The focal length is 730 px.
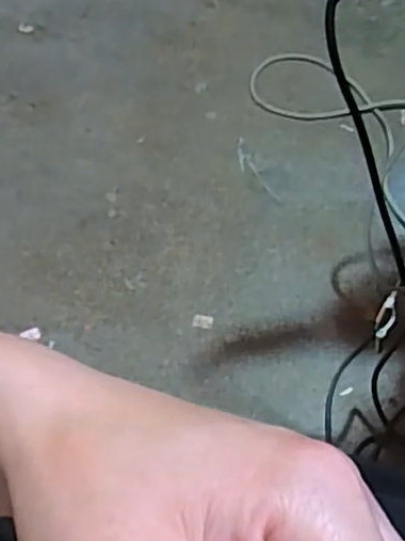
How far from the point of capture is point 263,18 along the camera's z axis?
1.26 metres

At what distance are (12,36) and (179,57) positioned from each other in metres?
0.29

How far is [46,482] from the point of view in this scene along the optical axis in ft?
0.57

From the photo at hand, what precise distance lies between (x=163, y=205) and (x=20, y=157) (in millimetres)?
247

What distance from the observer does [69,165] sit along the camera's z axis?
3.774ft

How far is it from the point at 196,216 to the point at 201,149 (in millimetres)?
129

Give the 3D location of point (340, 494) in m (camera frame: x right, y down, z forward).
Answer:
(0.031, 0.050, 0.160)

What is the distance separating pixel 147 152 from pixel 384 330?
1.991 feet

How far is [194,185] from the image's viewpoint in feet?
3.67

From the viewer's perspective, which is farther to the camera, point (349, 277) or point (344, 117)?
point (344, 117)

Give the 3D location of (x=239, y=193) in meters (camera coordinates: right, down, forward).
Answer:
(0.057, -0.116, 1.101)

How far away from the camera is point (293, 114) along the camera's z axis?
117.0cm

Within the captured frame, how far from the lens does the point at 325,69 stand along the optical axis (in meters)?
1.20

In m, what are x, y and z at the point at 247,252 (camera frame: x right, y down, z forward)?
(0.067, -0.026, 1.053)

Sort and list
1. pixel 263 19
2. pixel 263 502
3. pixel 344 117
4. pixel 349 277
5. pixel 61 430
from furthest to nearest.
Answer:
1. pixel 263 19
2. pixel 344 117
3. pixel 349 277
4. pixel 61 430
5. pixel 263 502

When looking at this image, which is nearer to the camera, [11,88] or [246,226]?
[246,226]

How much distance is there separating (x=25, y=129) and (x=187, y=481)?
111.0cm

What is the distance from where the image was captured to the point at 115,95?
1.22m

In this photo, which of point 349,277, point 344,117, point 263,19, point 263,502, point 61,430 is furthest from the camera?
point 263,19

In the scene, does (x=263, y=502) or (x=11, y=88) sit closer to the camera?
(x=263, y=502)

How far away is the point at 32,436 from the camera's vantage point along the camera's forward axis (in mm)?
188

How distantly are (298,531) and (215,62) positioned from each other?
115.5 centimetres

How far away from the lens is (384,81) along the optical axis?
1.19 meters
